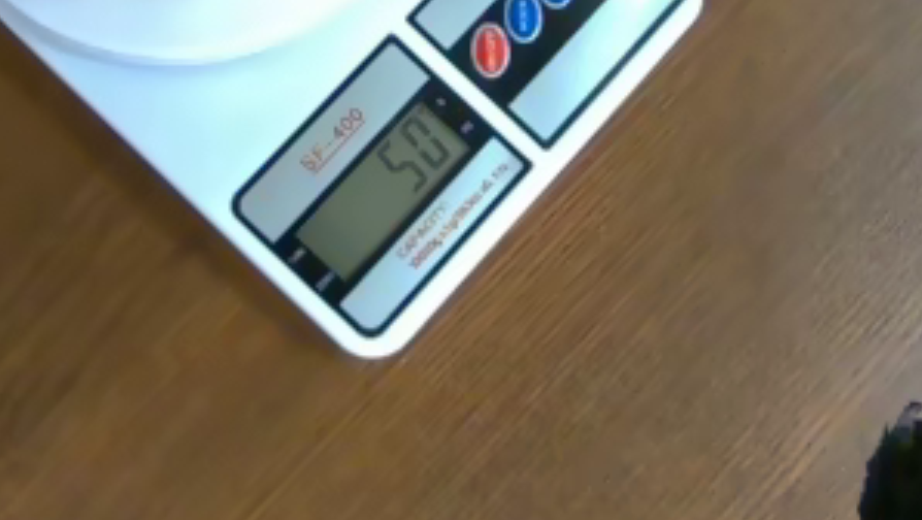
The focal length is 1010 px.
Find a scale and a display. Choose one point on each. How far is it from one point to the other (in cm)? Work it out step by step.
Scale: pixel (363, 88), depth ≈ 28.8 cm
Display: pixel (419, 153), depth ≈ 28.7 cm
Offset across the image ≈ 2.4 cm
Depth offset = 28.8 - 28.7 = 0.1 cm
Straight-line distance = √(offset across the image² + depth offset²) = √(2.4² + 0.1²) = 2.4 cm
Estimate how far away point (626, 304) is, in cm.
29.6
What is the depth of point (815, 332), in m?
0.294
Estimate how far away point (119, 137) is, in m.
0.307
